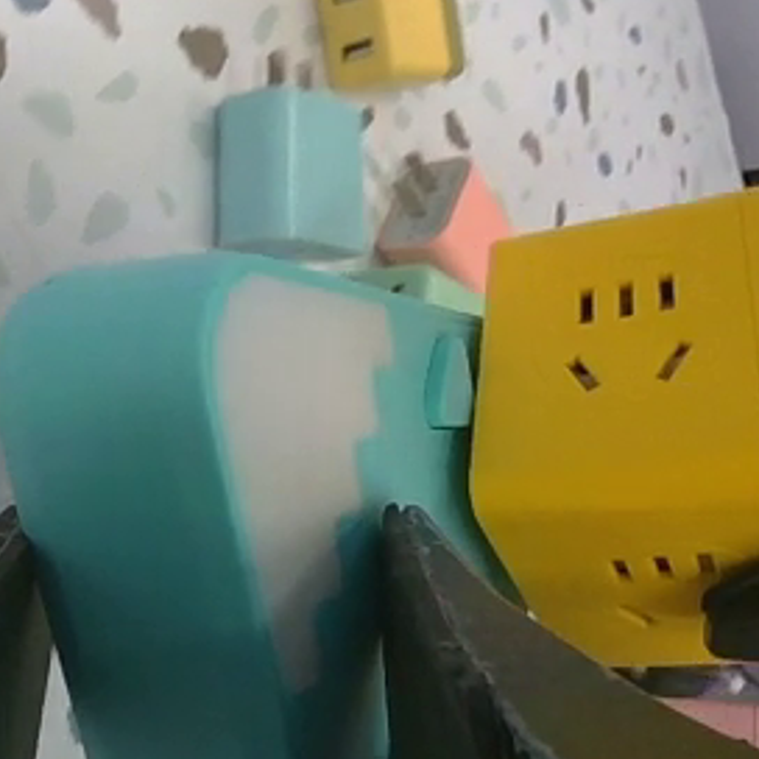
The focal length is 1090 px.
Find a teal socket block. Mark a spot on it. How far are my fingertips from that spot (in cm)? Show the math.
Where the fingertips would meet: pixel (208, 526), depth ≈ 14.8 cm
Teal socket block: pixel (291, 143), depth ≈ 29.0 cm
Ahead = object depth − fingertip depth = 29.0 − 14.8 = 14.2 cm
Right of the fingertips ≈ 1.4 cm
Down from the fingertips ≈ -7.8 cm
Distance = √(ahead² + right² + down²) = √(14.2² + 1.4² + (-7.8)²) = 16.3 cm
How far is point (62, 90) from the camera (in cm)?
26.4
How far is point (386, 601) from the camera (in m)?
0.13
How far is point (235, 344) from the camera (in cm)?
11.7
